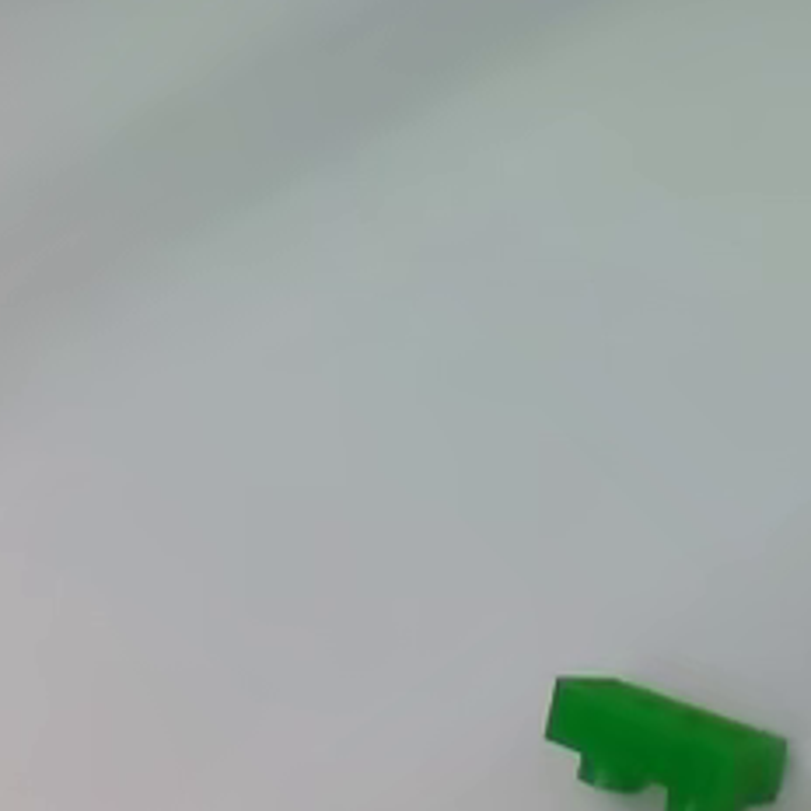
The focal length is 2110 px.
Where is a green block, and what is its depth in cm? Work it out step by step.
Location: (634, 739)
Edges: (548, 714), (779, 796)
Span in the image = √((779 − 548)² + (796 − 714)²) = 245 px
Actual span ≈ 3.5 cm
Distance from the camera = focal length × actual span ÷ span in the image = 2110 × 3.5 ÷ 245 = 30.1 cm
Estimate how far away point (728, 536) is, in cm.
34.4
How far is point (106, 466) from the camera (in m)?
0.414
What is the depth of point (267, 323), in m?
0.430
